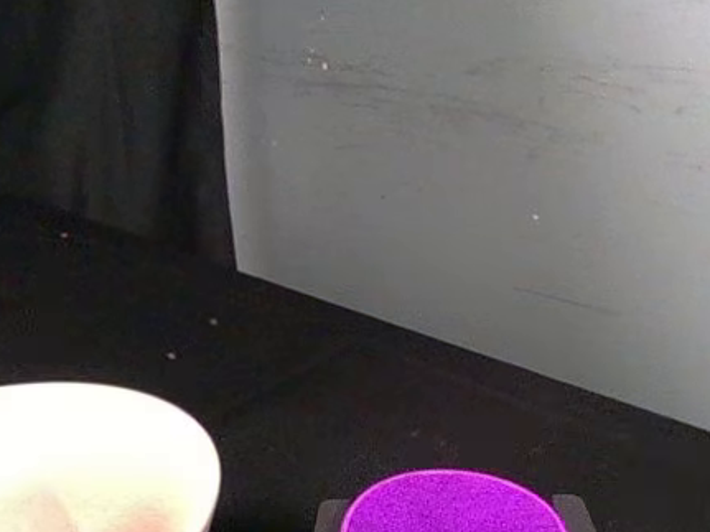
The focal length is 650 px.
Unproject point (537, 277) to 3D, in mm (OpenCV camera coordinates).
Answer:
(219, 14, 761)

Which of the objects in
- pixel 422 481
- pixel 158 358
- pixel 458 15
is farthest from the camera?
pixel 458 15

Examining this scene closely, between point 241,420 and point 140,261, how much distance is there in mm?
296

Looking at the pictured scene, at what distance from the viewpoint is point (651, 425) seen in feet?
1.302

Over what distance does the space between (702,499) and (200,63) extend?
78.6cm

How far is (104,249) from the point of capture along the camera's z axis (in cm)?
65.8

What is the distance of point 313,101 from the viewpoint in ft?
2.947

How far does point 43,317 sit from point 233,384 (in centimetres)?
17.8

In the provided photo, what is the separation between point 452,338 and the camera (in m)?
0.854

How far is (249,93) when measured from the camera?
0.963 m

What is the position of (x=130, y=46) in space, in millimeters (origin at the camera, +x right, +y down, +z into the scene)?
(-300, -295, 904)

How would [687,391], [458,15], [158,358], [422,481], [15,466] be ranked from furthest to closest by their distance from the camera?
[458,15] > [687,391] > [158,358] > [15,466] > [422,481]

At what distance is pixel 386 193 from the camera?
0.862 metres

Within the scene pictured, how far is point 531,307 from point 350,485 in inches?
19.42

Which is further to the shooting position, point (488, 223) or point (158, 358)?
point (488, 223)

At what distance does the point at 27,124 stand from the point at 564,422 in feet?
2.553

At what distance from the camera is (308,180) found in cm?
93.6

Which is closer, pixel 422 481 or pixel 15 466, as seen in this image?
pixel 422 481

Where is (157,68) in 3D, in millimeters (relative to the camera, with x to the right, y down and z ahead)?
(-266, -268, 907)

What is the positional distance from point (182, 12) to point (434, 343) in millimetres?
625

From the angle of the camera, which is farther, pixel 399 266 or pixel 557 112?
pixel 399 266

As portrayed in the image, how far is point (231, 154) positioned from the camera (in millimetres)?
1009

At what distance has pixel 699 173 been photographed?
24.76 inches
